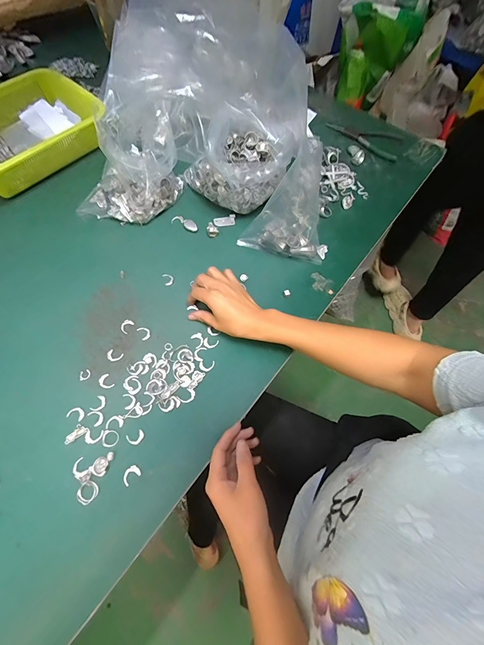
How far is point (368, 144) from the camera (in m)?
0.670
